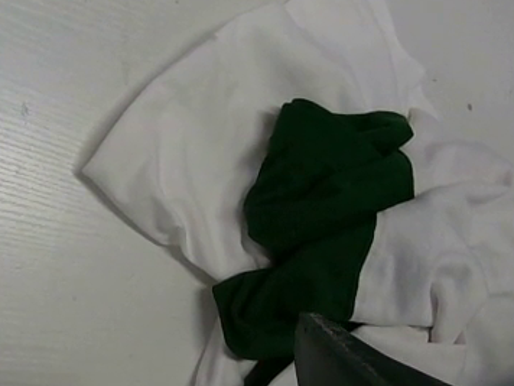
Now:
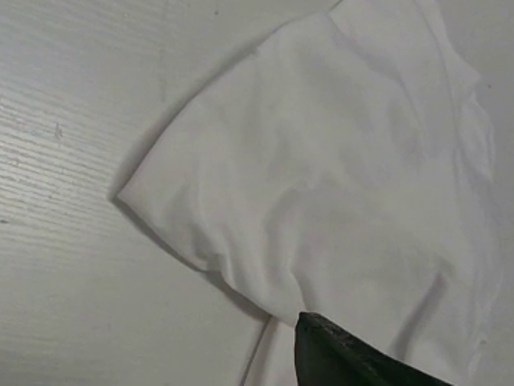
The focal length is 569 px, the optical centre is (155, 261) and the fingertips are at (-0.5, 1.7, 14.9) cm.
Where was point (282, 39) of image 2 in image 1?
[239, 27]
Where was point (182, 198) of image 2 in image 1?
[144, 174]
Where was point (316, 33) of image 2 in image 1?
[272, 24]
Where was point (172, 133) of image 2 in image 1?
[134, 112]
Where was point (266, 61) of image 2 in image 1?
[224, 47]
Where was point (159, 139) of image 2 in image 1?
[121, 118]
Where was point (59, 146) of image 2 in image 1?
[26, 124]
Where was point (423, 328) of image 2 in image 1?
[378, 305]
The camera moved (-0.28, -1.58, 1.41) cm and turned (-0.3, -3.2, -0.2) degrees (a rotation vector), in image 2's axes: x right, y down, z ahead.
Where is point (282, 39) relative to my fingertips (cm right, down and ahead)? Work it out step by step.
In image 1: (239, 27)
Lens distortion: small, but the point shifts too little to triangulate reliably
Depth by eye ≈ 30.5 cm
Right of the camera = (x - centre x) * depth / focal length = (282 - 155) * 30.5 / 569 = 6.8 cm
Down from the camera = (y - centre y) * depth / focal length = (39 - 261) * 30.5 / 569 = -11.9 cm
Offset = (right, down, depth) - fingertips = (6.8, -11.9, 30.5) - (-0.5, 1.7, 14.9) = (7.3, -13.6, 15.6) cm
Would the fingertips close on that exact spot? no
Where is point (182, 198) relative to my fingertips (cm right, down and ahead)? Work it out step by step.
In image 1: (144, 174)
Lens distortion: small
With the camera's turn undone = (144, 174) rotated by (0.3, 3.2, 0.2) degrees = (176, 171)
Shift in y = 171 - 198 = -27 px
Pixels from centre = 171 - 261 = -90 px
Depth = (focal length * move down - pixels from centre * move ahead) / shift = (569 * (-1.58) - (-90) * 1.41) / (-27) = (-899.02 - (-126.9)) / (-27) = -772.12 / (-27) = 28.6 cm
Right of the camera = (x - centre x) * depth / focal length = (182 - 155) * 28.6 / 569 = 1.4 cm
Down from the camera = (y - centre y) * depth / focal length = (198 - 261) * 28.6 / 569 = -3.2 cm
Offset = (right, down, depth) - fingertips = (1.4, -3.2, 28.6) - (-0.5, 1.7, 14.9) = (1.9, -4.9, 13.7) cm
Would the fingertips close on that exact spot? no
